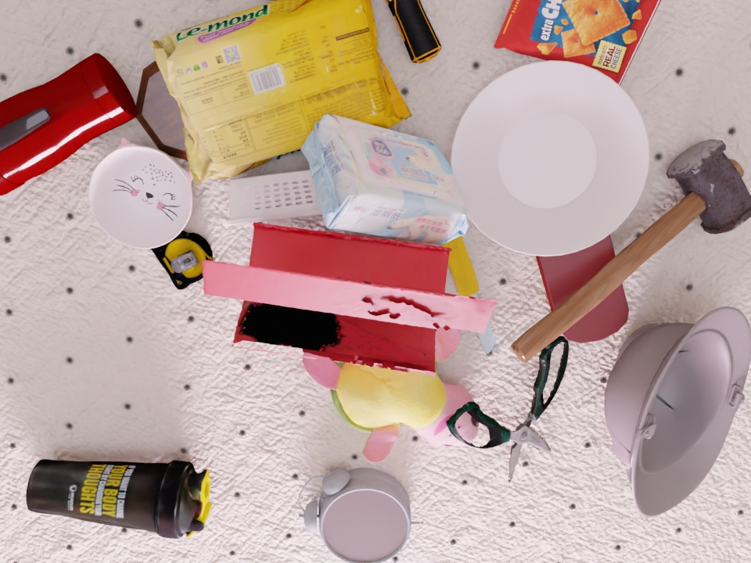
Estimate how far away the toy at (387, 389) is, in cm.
86.1
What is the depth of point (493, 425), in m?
0.866
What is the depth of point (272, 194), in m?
0.778
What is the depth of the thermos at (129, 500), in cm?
91.2
